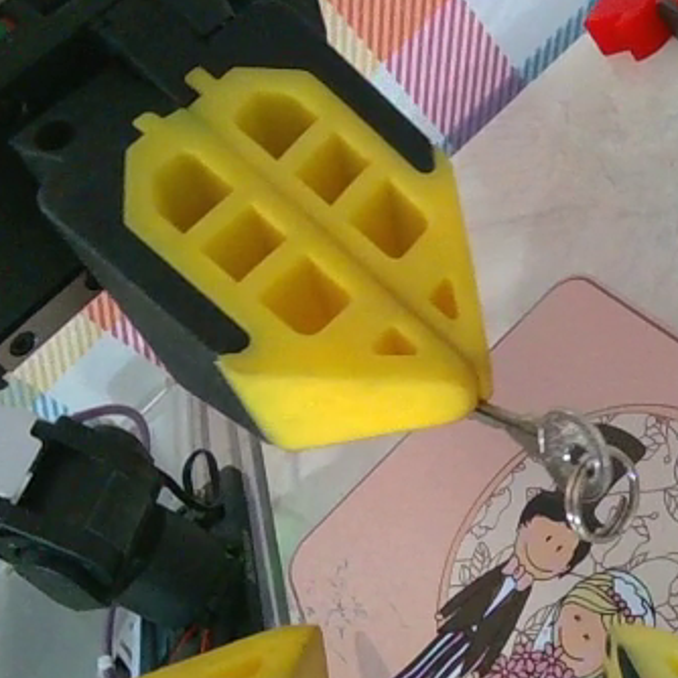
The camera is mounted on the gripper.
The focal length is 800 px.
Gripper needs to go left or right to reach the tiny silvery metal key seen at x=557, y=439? right
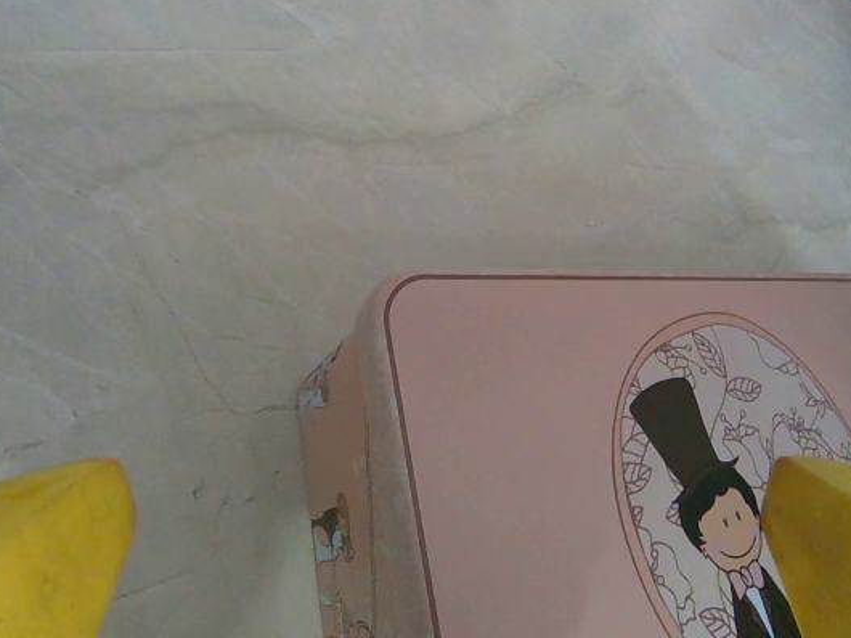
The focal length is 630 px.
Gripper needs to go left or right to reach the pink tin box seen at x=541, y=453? right
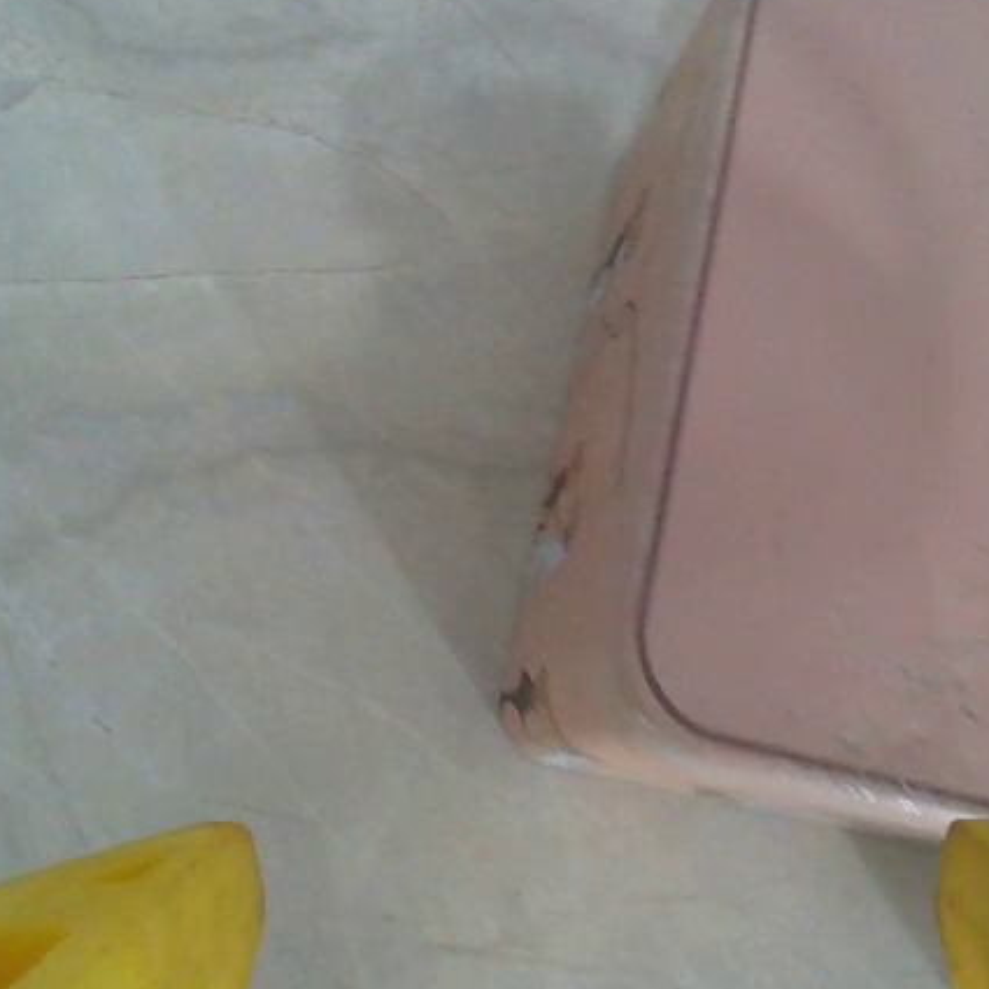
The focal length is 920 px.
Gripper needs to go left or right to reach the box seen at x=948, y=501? right
